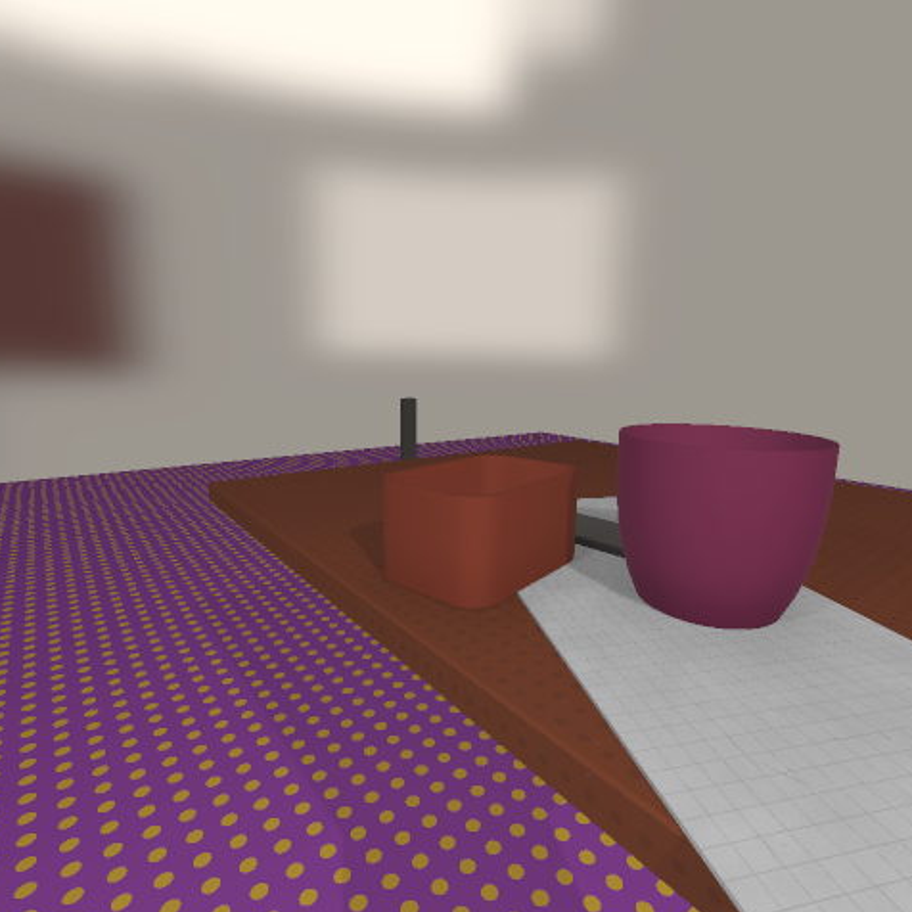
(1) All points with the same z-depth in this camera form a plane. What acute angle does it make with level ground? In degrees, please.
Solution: roughly 80°
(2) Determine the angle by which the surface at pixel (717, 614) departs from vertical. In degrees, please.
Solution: roughly 22°
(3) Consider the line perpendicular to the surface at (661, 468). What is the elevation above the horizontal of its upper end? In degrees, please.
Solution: roughly 1°
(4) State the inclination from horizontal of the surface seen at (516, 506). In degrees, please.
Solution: roughly 90°
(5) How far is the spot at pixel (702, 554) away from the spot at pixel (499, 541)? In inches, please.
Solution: roughly 5 inches
